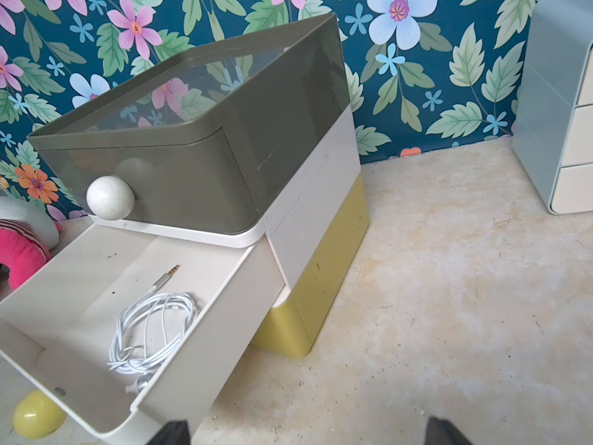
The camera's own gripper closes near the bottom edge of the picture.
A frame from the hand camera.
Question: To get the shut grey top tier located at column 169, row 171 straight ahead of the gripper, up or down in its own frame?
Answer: up

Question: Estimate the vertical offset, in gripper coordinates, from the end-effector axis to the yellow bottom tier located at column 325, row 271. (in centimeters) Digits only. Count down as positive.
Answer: 6.8

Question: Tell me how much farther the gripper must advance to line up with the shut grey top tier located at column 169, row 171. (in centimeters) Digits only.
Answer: 13.4

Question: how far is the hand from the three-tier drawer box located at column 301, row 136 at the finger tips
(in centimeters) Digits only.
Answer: 20.4

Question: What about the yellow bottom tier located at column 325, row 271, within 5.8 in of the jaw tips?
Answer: no

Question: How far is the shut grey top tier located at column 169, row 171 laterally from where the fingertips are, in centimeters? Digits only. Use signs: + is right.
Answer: -8.0

